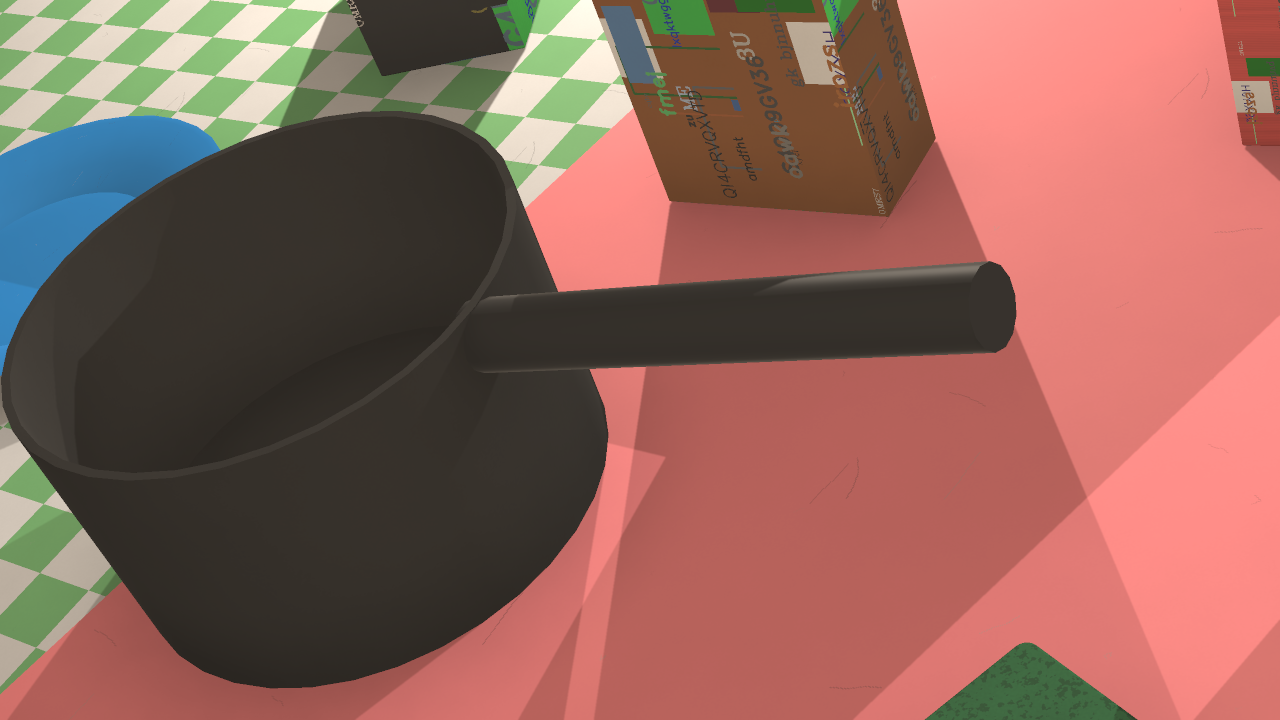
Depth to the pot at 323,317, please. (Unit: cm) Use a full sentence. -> In this image, the depth of the pot at 323,317 is roughly 78.1 centimeters.
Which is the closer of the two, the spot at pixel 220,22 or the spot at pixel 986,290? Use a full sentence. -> Measured from the camera, the closer of the spot at pixel 220,22 and the spot at pixel 986,290 is the spot at pixel 986,290.
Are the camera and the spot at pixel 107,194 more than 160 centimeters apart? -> no
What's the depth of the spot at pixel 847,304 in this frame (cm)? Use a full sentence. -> The z-distance from the camera to the spot at pixel 847,304 is 53.9 centimeters.
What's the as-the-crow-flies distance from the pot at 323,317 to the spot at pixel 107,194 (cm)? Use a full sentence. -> The pot at 323,317 and the spot at pixel 107,194 are 19.5 centimeters apart.
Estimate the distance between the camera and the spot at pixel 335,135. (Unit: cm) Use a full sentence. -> The spot at pixel 335,135 lies at roughly 73.4 centimeters from the camera.
